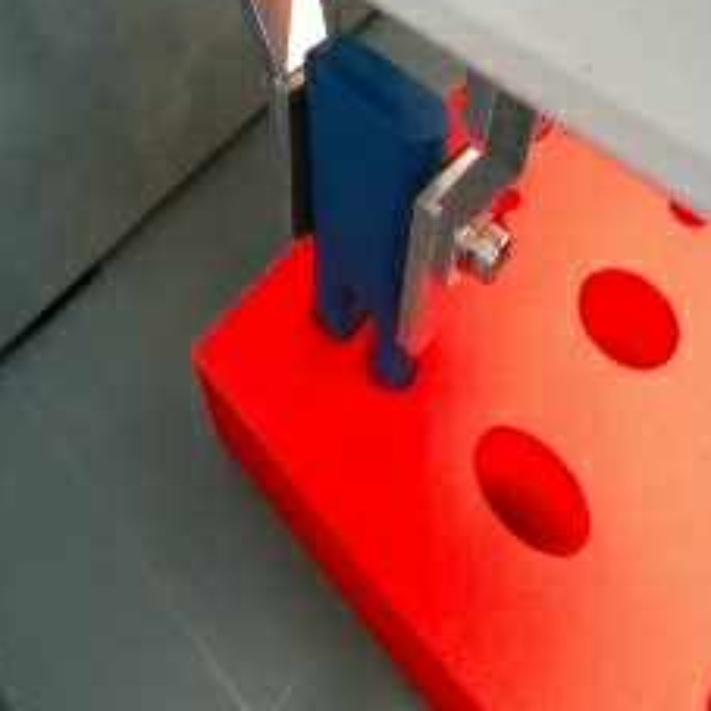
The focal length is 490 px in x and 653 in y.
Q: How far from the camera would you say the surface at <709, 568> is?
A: 144 mm.
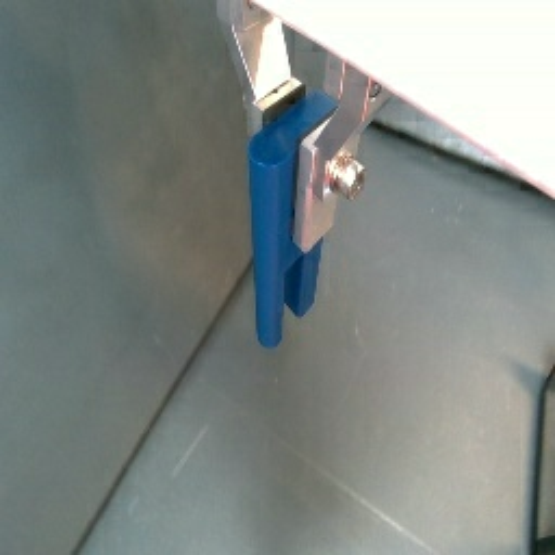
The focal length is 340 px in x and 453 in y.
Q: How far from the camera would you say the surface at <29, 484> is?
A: 166 mm.
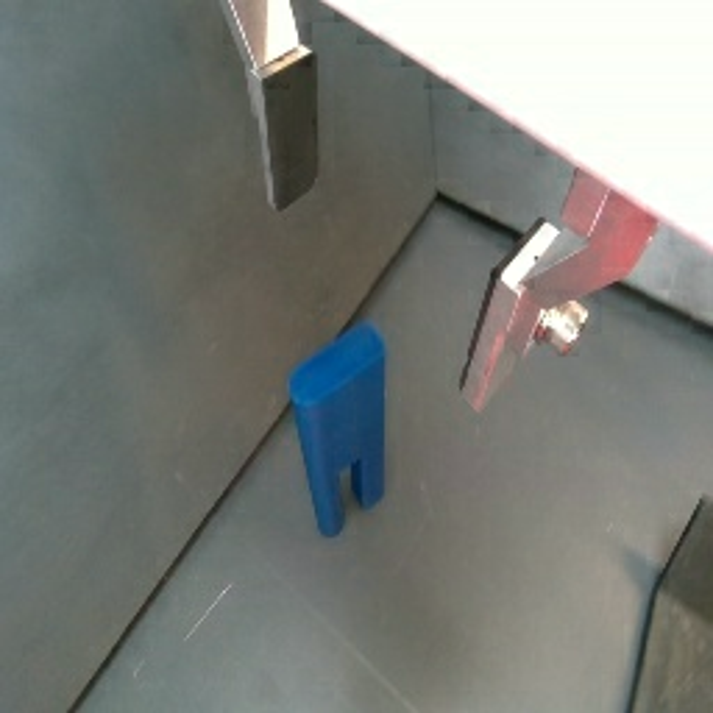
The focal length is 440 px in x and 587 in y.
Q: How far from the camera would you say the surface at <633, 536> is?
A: 232 mm.
